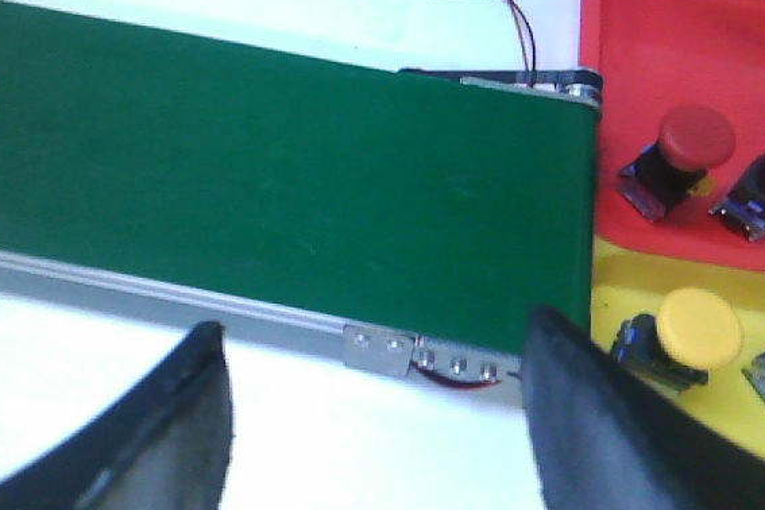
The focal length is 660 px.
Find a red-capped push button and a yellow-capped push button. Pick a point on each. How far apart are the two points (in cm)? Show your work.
Red-capped push button: at (698, 138), depth: about 34.5 cm
Yellow-capped push button: at (700, 333), depth: about 29.9 cm
Gap across the image: about 9.3 cm
Depth gap = 34.5 - 29.9 = 4.6 cm
Total distance = sqrt(gap across the image^2 + depth gap^2) = sqrt(9.3^2 + 4.6^2) = 10.4 cm
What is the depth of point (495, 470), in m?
0.337
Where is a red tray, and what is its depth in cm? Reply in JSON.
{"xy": [694, 16], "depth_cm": 48.4}
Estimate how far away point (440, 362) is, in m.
0.304
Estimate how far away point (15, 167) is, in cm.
33.2
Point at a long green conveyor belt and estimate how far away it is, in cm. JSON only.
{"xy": [413, 203], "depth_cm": 33.2}
